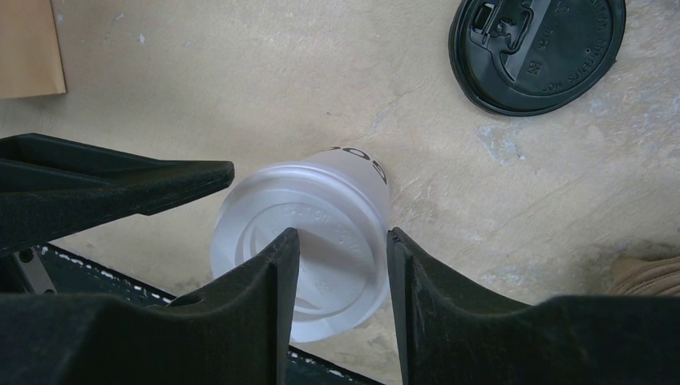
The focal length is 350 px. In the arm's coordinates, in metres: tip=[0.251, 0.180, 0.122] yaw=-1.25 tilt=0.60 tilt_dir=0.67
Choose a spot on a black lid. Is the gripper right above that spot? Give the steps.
Black lid: at (538, 48)
Going straight down, the gripper lands at: (342, 233)
Offset right in the picture ≈ 0.088 m
Offset up in the picture ≈ 0.078 m
Picture right, in the arm's axes = (cos(yaw), sin(yaw)) = (cos(-1.25), sin(-1.25)) = (0.315, -0.949)
Picture up, in the arm's axes = (-sin(yaw), cos(yaw)) = (0.949, 0.315)
Move = offset right × picture right + offset up × picture up = 0.088 × (0.315, -0.949) + 0.078 × (0.949, 0.315) = (0.102, -0.059) m
Goal = tip + move = (0.251, 0.180) + (0.102, -0.059) = (0.353, 0.121) m
Distance to move = √(0.102² + (-0.059)²) = 0.118 m
Lined up (within 0.02 m)? 0.118 ≥ 0.02, so no
